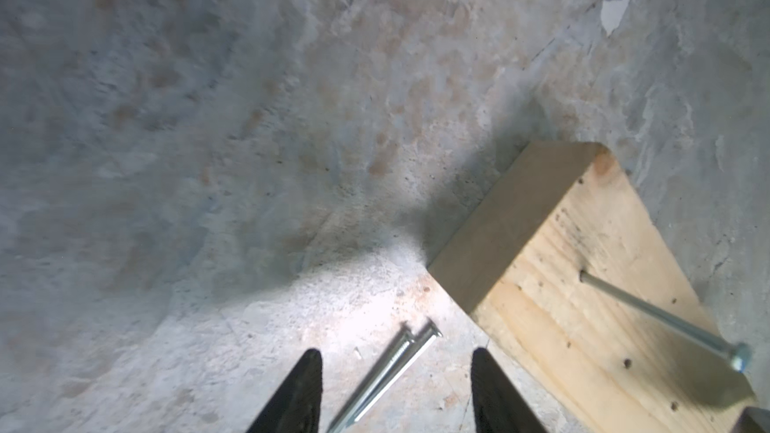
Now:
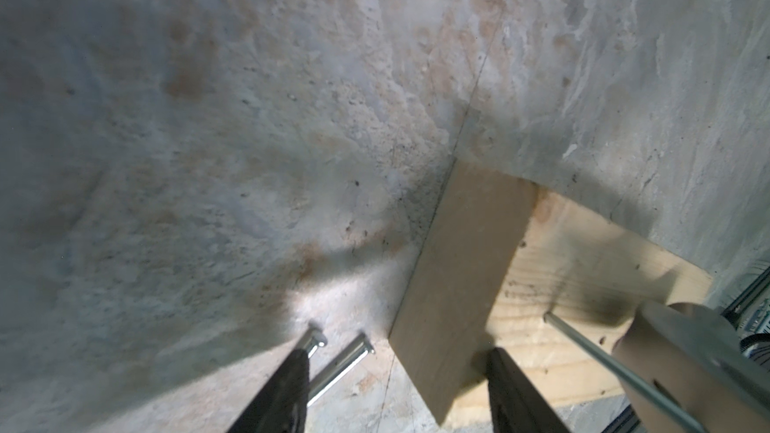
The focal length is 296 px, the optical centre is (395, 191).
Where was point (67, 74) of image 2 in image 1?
[329, 161]
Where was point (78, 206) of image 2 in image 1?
[316, 232]
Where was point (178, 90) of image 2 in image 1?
[376, 171]
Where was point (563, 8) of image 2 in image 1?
[624, 119]
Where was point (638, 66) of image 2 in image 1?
[698, 162]
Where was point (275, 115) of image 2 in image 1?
[422, 187]
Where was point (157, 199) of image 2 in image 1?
[352, 232]
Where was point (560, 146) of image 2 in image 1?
hidden
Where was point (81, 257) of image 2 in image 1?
[309, 262]
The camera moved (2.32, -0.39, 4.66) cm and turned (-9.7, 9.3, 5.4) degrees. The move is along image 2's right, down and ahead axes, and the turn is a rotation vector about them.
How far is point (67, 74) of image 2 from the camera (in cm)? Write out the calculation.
Match in image 1: (329, 161)
Lens distortion: small
With the camera's turn undone = (329, 161) rotated by (9.7, -9.3, -5.4) degrees = (268, 115)
Disparity in x = 268 - 67 = 201 px
Pixels from centre = 268 - 395 = -127 px
Depth = (focal length * move right - pixels from centre * move ahead) / disparity = (296 * 2.32 - (-127) * 4.66) / 201 = (686.72 - (-591.82)) / 201 = 1278.54 / 201 = 6.4 cm
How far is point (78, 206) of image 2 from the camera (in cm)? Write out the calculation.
Match in image 1: (316, 232)
Lens distortion: small
With the camera's turn undone = (316, 232) rotated by (9.7, -9.3, -5.4) degrees = (265, 192)
Disparity in x = 265 - 78 = 187 px
Pixels from centre = 265 - 395 = -130 px
Depth = (focal length * move right - pixels from centre * move ahead) / disparity = (296 * 2.32 - (-130) * 4.66) / 187 = (686.72 - (-605.8)) / 187 = 1292.52 / 187 = 6.9 cm
